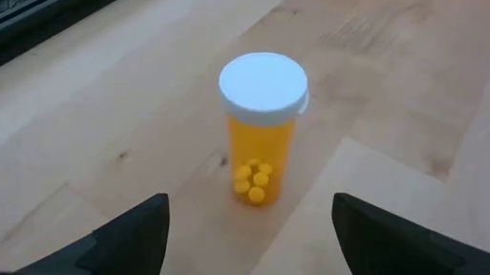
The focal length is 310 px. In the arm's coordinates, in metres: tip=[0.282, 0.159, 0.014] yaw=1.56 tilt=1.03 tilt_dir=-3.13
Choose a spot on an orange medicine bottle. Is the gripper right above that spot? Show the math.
Orange medicine bottle: pixel (263, 76)
Spot straight below the gripper: (250, 236)
Error right in the image ≈ 0.003 m
Error up in the image ≈ 0.023 m
Image right, in the arm's axes = (cos(yaw), sin(yaw)) = (cos(1.56), sin(1.56)) = (0.011, 1.000)
Image up, in the arm's axes = (-sin(yaw), cos(yaw)) = (-1.000, 0.011)
Move = error right × image right + error up × image up = 0.003 × (0.011, 1.000) + 0.023 × (-1.000, 0.011) = (-0.023, 0.003) m
New position = tip + move = (0.282, 0.159) + (-0.023, 0.003) = (0.259, 0.162) m
Distance to move = √((-0.023)² + 0.003²) = 0.023 m
Lined up (within 0.02 m)? 0.023 ≥ 0.02, so no
